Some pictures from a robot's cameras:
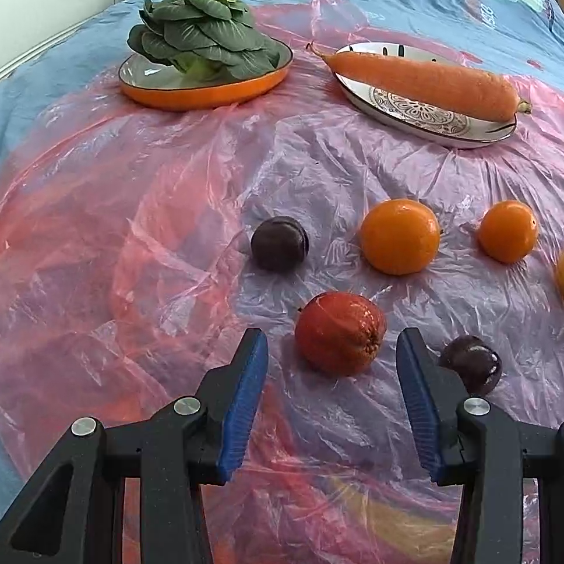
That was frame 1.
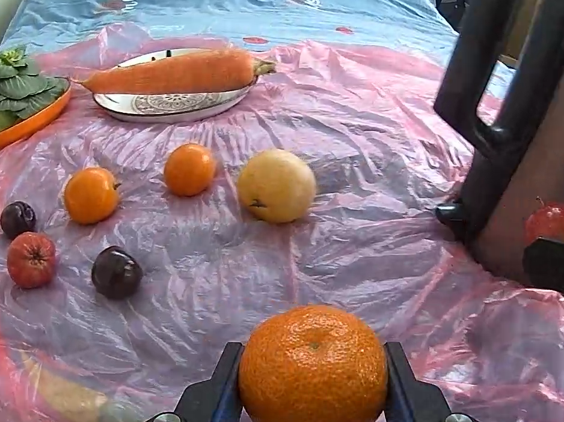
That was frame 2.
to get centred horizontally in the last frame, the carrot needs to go right.
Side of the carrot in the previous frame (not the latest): right.
